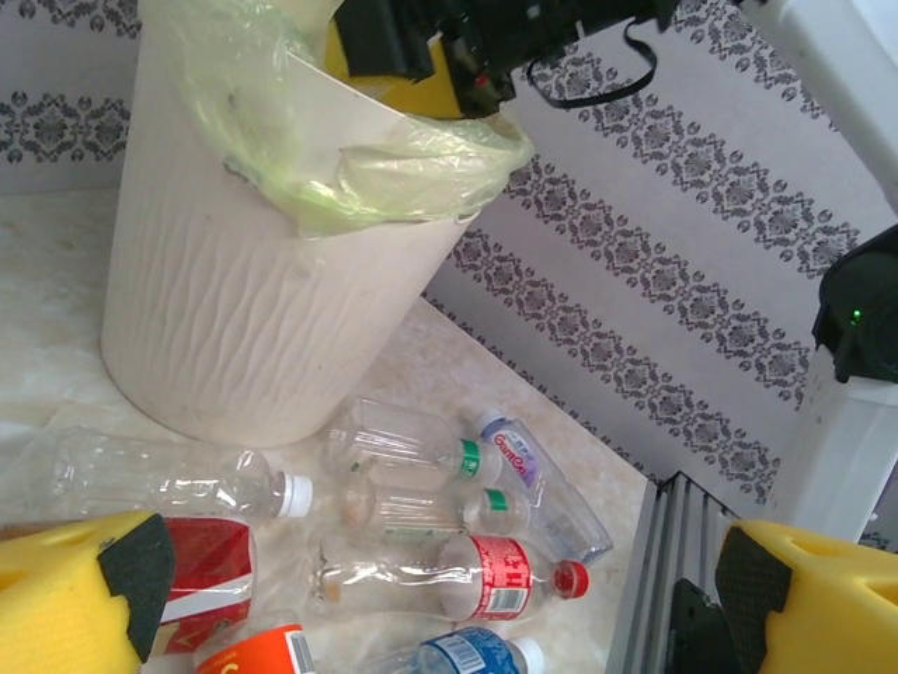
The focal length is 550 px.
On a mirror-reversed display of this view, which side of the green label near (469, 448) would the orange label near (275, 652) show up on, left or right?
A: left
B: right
B: right
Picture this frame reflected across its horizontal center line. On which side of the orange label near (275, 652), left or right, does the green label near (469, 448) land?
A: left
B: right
B: right
